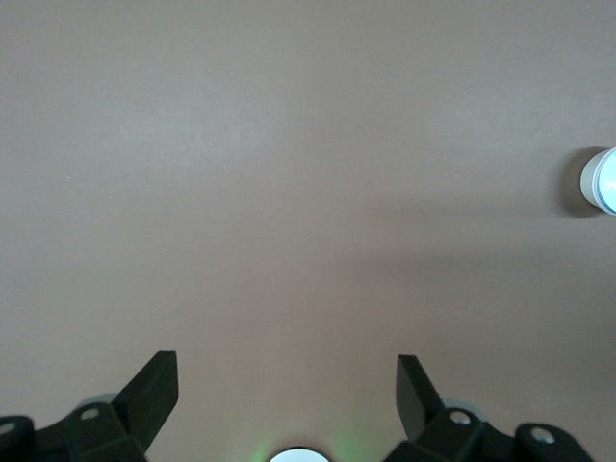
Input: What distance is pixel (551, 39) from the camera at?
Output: 593 mm
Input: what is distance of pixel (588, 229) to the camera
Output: 646 mm
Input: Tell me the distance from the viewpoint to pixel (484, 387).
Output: 694 mm
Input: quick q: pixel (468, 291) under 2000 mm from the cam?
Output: yes
